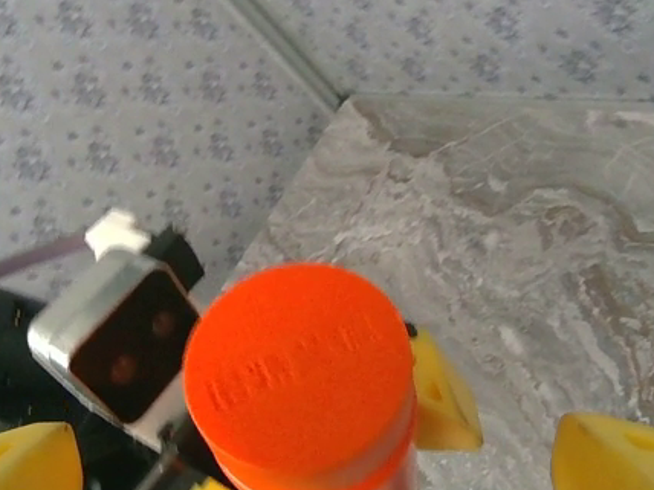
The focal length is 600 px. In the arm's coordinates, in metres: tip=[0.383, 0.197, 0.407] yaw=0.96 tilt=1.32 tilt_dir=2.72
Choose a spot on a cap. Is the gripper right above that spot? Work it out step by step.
Cap: at (295, 359)
Where the gripper would land: below the image
Gap right in the image: about -0.014 m
Gap up in the image: about 0.028 m
Image right, in the arm's axes = (cos(yaw), sin(yaw)) = (cos(0.96), sin(0.96)) = (0.574, 0.819)
Image up, in the arm's axes = (-sin(yaw), cos(yaw)) = (-0.819, 0.574)
Move = gap right * image right + gap up * image up = -0.014 * (0.574, 0.819) + 0.028 * (-0.819, 0.574) = (-0.031, 0.005) m
New position = tip + move = (0.383, 0.197) + (-0.031, 0.005) = (0.352, 0.202) m
Distance to move = sqrt((-0.031)^2 + 0.005^2) = 0.031 m
Lined up (within 0.02 m)? 0.031 >= 0.02, so no
